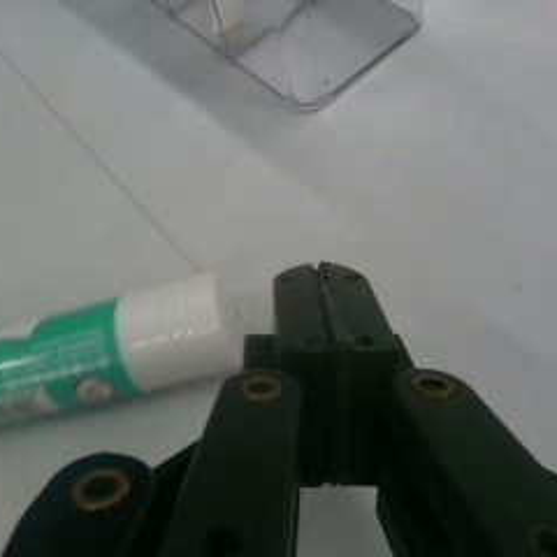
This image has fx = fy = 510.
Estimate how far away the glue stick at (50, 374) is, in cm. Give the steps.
Physical size ≈ 2.4 cm
Opposite edges: (37, 321), (60, 411)
Size in pixels = √((60 - 37)² + (411 - 321)²) = 93 px
Depth = focal length · physical size / size in pixels = 510 · 2.4 / 93 = 13.2 cm
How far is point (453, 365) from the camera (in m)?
0.129
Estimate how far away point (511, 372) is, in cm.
12.6
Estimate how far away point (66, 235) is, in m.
0.170
